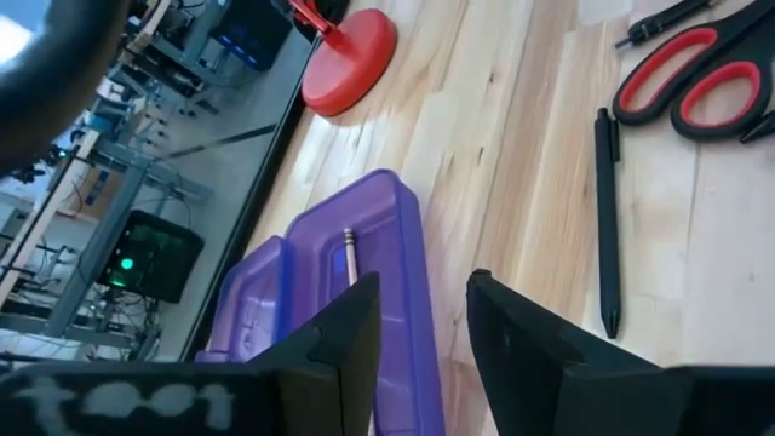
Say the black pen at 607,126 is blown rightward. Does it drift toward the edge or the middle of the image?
the edge
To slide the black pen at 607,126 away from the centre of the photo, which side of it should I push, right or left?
left
